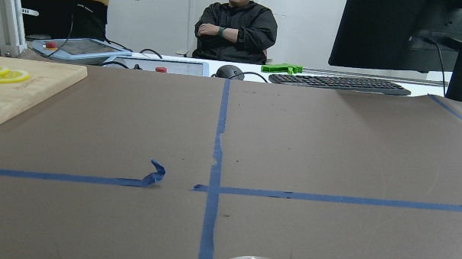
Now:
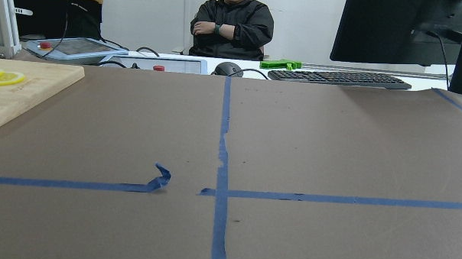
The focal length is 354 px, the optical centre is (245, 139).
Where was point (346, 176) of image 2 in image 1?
[336, 177]
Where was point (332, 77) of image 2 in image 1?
[332, 82]
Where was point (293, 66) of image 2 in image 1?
[294, 71]
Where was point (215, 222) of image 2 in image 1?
[205, 216]
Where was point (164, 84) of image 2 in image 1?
[164, 85]
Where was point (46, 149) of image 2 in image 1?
[47, 144]
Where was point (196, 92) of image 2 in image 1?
[196, 93]
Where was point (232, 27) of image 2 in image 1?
[236, 30]
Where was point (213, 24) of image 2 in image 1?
[217, 27]
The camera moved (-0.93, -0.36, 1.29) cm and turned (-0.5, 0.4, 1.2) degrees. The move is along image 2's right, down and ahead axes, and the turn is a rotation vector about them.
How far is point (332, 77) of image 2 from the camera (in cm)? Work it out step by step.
Same point in image 1: (332, 82)
Lens distortion: small
Without the rotation = (332, 82) rotated by (0.5, -0.4, -1.2) degrees = (328, 77)
Parallax in x = 328 - 332 = -4 px, too small to triangulate
Depth ≈ 110.2 cm
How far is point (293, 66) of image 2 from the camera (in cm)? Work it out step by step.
Same point in image 1: (294, 71)
Lens distortion: small
Without the rotation = (294, 71) rotated by (0.5, -0.4, -1.2) degrees = (290, 67)
Parallax in x = 290 - 293 = -3 px, too small to triangulate
Depth ≈ 126.2 cm
